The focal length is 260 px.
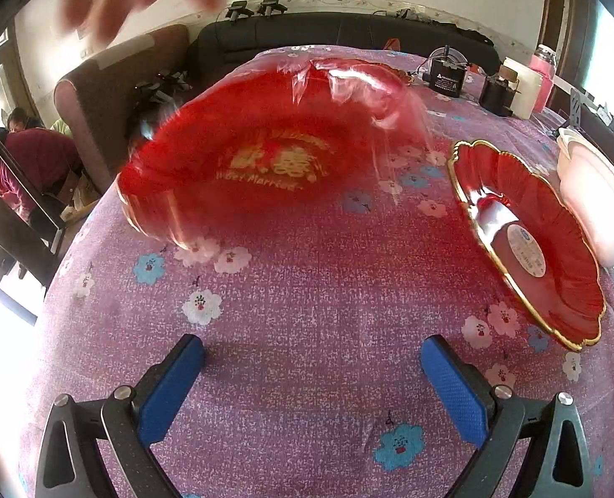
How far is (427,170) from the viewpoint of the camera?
0.19m

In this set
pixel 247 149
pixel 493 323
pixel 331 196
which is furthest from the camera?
pixel 247 149

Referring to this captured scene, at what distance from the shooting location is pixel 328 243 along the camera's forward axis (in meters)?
0.14

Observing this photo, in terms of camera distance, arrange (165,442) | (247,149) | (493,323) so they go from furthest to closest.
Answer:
(247,149)
(493,323)
(165,442)

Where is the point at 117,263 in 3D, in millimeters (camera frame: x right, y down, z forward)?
(-119, 7, 130)

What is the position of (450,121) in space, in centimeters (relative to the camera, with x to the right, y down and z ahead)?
(17.0, -15.6, 24.7)

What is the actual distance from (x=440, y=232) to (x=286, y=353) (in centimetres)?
11.7

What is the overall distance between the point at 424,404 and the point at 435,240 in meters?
0.10

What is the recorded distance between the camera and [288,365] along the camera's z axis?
0.10m

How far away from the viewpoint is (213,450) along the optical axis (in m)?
0.08

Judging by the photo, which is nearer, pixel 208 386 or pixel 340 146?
pixel 208 386

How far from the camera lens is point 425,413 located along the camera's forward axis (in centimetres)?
8.7

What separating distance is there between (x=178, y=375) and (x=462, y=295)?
0.463 ft

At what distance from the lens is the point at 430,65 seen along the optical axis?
30.8 cm

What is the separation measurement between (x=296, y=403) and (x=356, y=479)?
44 mm

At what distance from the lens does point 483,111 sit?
28.9 cm

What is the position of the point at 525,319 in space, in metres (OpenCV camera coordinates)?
(0.131, 0.040, 0.108)

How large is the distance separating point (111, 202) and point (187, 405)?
0.17m

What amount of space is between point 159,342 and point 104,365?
38 mm

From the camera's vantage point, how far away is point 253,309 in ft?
0.39

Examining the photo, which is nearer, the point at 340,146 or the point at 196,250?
the point at 196,250

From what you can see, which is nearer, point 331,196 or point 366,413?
point 366,413

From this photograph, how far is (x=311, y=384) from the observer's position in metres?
0.10
